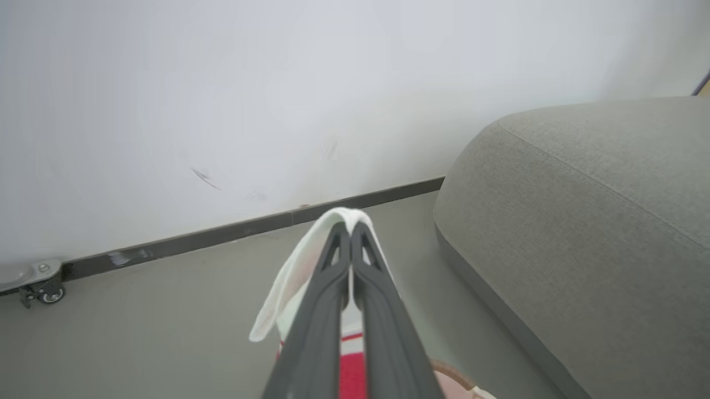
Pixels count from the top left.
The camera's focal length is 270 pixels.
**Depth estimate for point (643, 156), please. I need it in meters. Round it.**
0.31 m

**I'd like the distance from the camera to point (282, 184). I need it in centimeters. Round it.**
61 cm

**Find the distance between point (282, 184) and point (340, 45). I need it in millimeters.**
303 mm

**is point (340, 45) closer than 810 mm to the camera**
yep

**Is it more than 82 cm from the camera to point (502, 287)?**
nope

